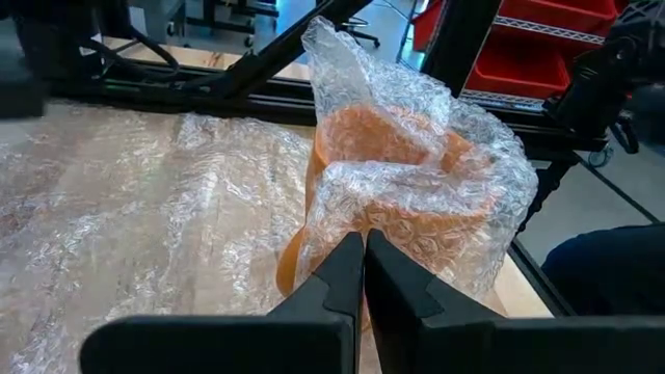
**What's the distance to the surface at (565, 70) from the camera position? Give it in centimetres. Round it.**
about 181 centimetres

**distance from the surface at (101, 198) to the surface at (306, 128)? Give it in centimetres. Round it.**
about 19 centimetres

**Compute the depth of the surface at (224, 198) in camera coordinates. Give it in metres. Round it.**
about 0.24 metres

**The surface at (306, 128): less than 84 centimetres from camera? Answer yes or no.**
yes

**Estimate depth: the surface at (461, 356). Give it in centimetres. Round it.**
about 4 centimetres

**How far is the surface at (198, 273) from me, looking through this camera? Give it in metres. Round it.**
about 0.19 metres

